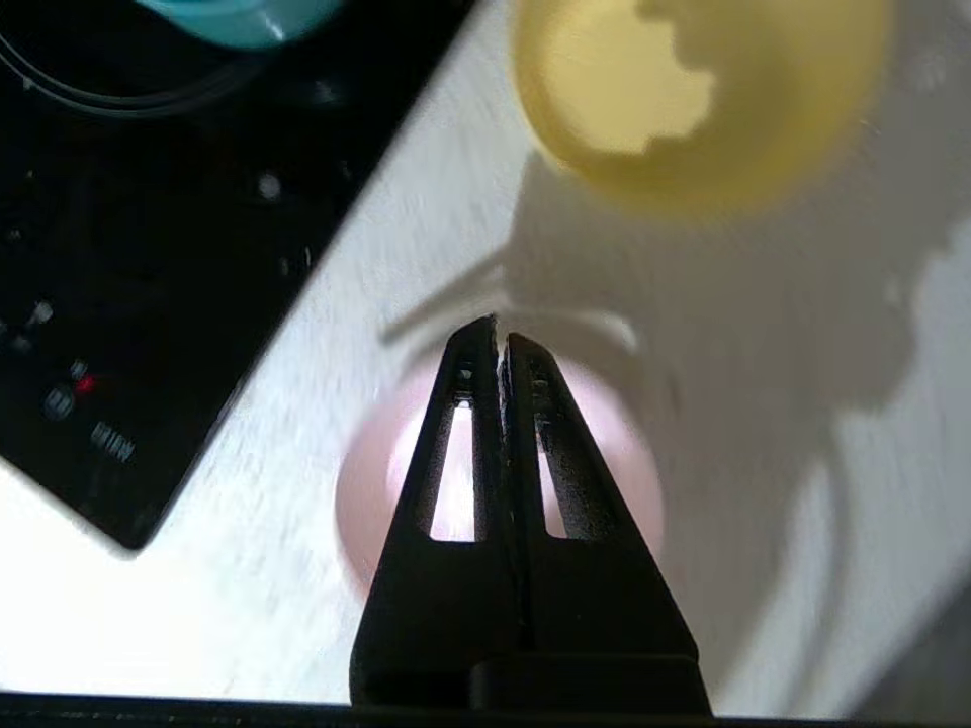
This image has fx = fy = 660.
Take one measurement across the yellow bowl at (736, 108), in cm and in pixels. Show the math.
True span ≈ 11.4 cm
Endpoints: (524, 108), (867, 108)
Span in pixels = 867 − 524 = 343 px
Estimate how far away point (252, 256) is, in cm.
28.7
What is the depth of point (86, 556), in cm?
31.7
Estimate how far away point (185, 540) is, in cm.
30.9
